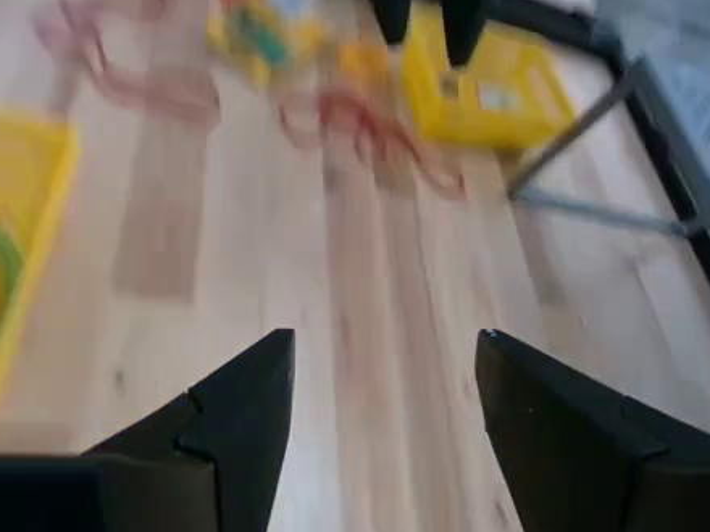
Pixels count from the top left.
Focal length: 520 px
Along the camera's viewing axis, the surface at x=325, y=494 is 285mm out.
The depth of the surface at x=129, y=418 is 264mm.
The surface at x=75, y=260 lies at roughly 292mm from the camera.
The 3D distance between the surface at x=75, y=260 and the surface at x=238, y=94 comes to 187mm.
Seen from the camera, the surface at x=238, y=94 lies at a depth of 406mm.
Along the camera's viewing axis, the surface at x=249, y=318 is 317mm out.
